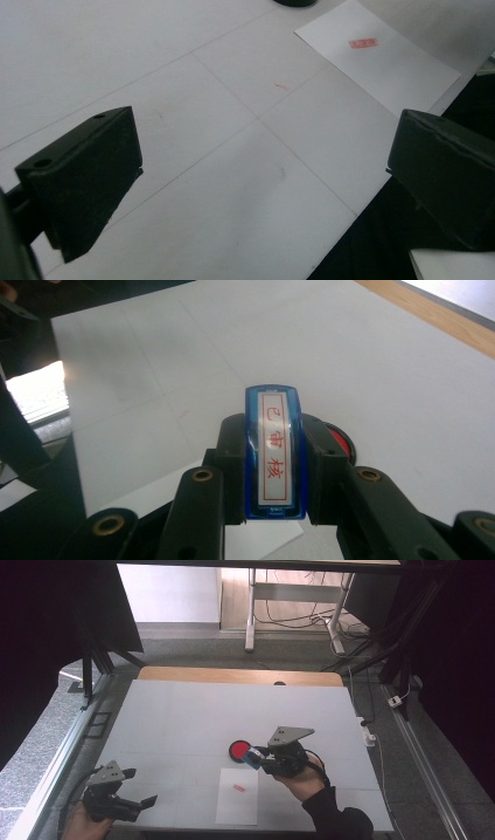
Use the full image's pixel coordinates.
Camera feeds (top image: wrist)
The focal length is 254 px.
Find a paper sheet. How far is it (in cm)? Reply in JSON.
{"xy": [386, 64], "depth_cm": 26.3}
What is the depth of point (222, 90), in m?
0.222
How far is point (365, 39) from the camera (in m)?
0.277
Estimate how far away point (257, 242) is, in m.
0.168
